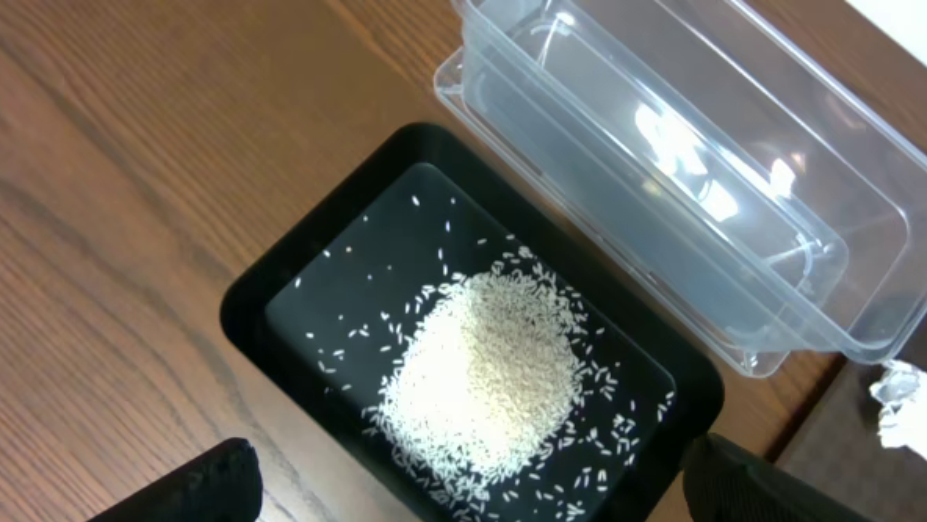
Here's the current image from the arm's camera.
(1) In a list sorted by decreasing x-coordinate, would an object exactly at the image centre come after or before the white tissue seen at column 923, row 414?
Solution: after
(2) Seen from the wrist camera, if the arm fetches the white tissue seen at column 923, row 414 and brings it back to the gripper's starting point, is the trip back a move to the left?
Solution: yes
